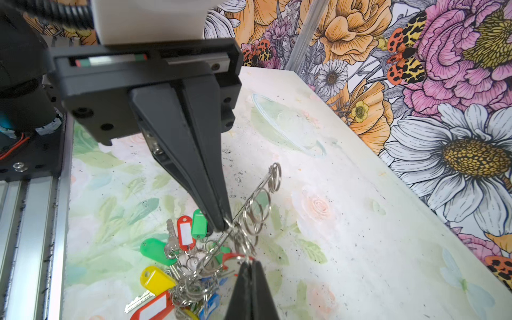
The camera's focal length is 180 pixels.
### The location of the yellow plastic tag located at x=157, y=281: how do I move the red tag located at x=187, y=241 there, using the camera's left/right, up/down and forward/back? (Unit: metres)
0.020 metres left, then 0.028 metres down, then 0.042 metres back.

### Seen in this image, does the gripper lie right or left of the green plastic tag located at x=152, y=247?
Right.

